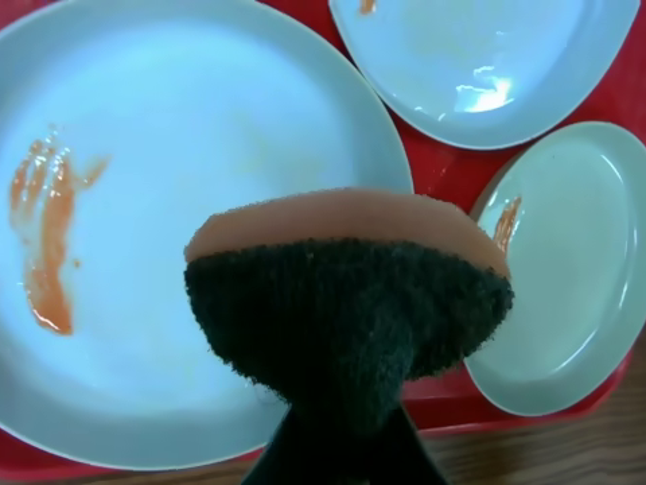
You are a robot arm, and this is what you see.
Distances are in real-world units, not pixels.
Measured point to point, the spot at (267, 26) and the spot at (250, 267) are 13 cm apart.
The distance between the lens and the spot at (583, 391) is 30 cm.
Going straight from the spot at (357, 169) to the spot at (53, 213) covers 13 cm.
distance from the spot at (10, 290) to the spot at (376, 376) is roughly 16 cm
The depth of the spot at (250, 267) is 6 cm.
The depth of the spot at (376, 376) is 6 cm.
The camera sees the spot at (267, 26) at a depth of 17 cm.
